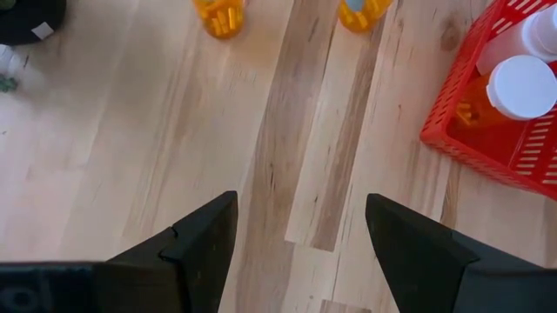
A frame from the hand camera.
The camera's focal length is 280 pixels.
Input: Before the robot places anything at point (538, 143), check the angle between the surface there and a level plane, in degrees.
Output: 78
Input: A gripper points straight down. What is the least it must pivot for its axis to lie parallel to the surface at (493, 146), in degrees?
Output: 86
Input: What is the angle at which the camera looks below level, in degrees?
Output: 83
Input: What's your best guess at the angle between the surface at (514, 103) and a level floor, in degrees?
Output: 4
